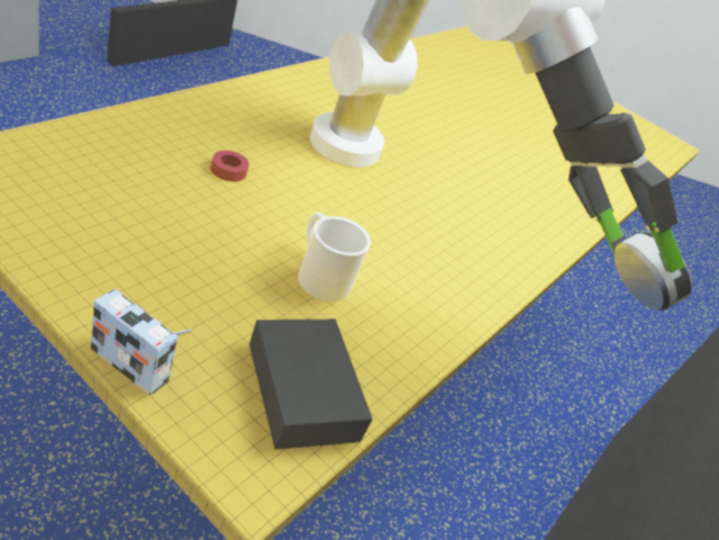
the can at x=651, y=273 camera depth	72 centimetres
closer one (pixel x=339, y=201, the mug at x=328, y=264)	The mug at x=328, y=264
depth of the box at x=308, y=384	71 centimetres
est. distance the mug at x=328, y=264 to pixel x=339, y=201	24 centimetres
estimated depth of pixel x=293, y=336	75 centimetres
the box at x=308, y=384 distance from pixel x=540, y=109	110 centimetres
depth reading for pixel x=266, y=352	73 centimetres
